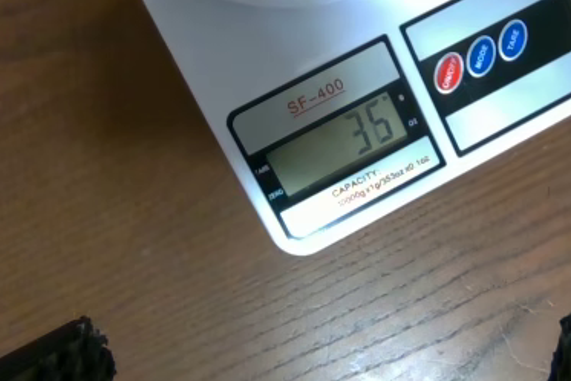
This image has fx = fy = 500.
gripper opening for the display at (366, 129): 1.8 centimeters
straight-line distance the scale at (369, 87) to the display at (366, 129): 1.6 centimeters
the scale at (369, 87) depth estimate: 18.9 centimeters
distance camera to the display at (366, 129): 19.1 centimeters
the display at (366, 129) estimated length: 5.2 centimeters
